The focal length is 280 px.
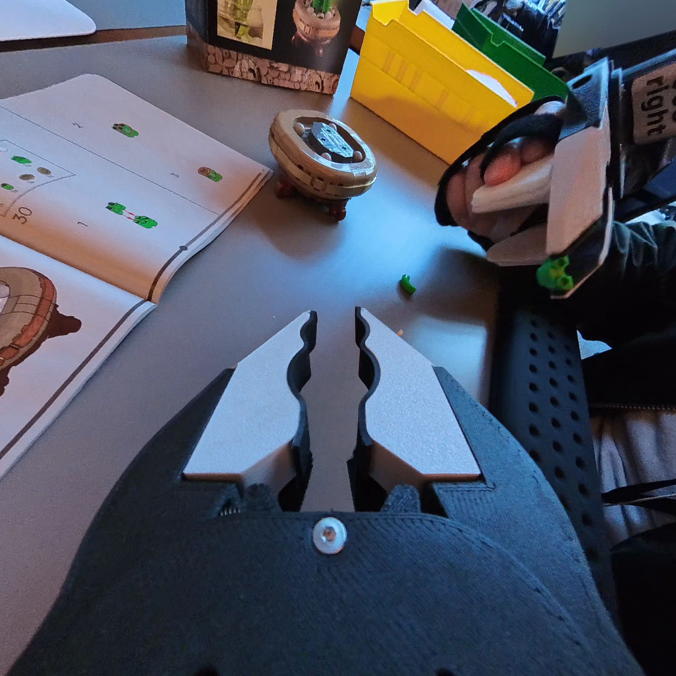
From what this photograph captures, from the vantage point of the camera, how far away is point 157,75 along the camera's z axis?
29.5cm

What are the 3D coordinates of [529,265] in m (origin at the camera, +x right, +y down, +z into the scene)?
(0.217, -0.082, 0.322)

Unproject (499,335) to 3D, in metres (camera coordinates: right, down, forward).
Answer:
(0.168, -0.002, 0.294)

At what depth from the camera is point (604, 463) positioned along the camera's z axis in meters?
0.287

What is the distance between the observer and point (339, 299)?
242mm

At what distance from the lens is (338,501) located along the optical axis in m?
0.166

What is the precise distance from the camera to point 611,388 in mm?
315

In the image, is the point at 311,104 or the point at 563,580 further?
the point at 311,104

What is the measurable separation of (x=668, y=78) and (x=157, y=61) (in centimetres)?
43.8

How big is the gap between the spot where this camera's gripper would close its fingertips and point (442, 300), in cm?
18.0

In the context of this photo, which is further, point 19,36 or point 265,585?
point 19,36

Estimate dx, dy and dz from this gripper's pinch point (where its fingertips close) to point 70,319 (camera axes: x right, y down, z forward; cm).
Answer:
(-14.5, 0.4, 0.2)

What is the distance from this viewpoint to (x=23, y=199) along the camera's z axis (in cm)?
16.5

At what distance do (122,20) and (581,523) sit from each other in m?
0.648

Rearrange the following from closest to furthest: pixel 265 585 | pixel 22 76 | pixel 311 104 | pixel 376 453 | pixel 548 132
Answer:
pixel 265 585
pixel 376 453
pixel 548 132
pixel 22 76
pixel 311 104

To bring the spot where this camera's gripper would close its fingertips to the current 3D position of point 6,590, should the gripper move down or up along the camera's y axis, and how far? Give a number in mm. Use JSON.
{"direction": "down", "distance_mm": 110}

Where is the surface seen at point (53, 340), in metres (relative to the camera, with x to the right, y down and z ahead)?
(-0.149, 0.001, 0.148)

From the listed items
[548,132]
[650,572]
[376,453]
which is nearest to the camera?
[376,453]

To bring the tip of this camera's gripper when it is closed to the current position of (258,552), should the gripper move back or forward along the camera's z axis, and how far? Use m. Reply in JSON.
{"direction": "back", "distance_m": 0.105}

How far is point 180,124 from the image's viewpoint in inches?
10.69

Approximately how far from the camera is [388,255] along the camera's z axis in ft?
0.975

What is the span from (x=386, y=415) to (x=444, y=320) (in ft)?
0.745

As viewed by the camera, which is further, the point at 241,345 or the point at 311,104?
the point at 311,104

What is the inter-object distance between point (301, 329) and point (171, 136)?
0.269 meters

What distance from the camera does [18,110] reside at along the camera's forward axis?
20.9cm

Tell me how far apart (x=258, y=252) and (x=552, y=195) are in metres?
0.194

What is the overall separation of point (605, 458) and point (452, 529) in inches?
14.16
